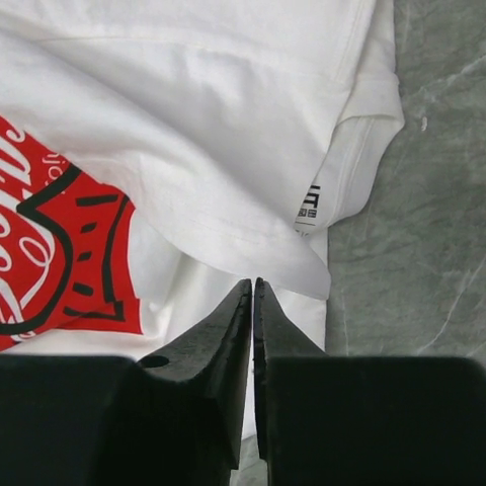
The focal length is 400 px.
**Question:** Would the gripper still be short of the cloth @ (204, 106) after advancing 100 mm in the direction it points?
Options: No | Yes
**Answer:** Yes

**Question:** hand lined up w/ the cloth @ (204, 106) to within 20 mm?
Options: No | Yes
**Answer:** No

